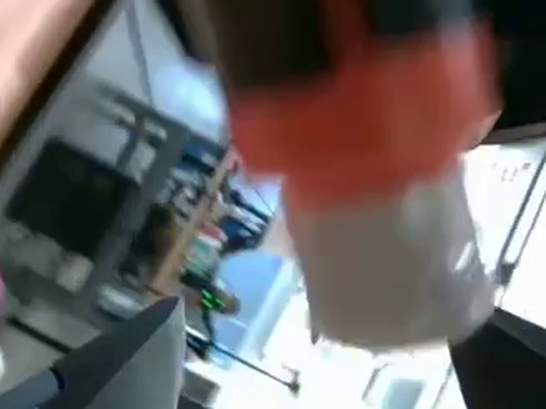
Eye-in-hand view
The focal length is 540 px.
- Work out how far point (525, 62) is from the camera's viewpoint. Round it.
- Maybe 14cm.
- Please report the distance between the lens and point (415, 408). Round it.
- Looks like 318cm.
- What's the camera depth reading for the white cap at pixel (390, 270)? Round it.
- 7cm, roughly.
